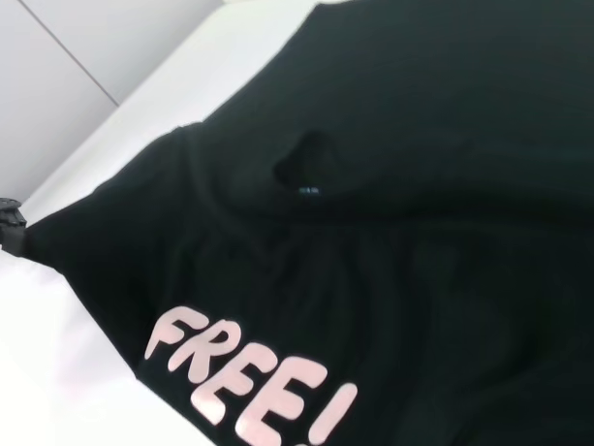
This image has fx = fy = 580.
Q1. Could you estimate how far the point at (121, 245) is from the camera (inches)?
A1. 17.9 in

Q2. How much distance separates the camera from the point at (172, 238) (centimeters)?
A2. 45.7 cm

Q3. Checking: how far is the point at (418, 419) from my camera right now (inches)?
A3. 10.8 in

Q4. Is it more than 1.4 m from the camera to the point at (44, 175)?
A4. No

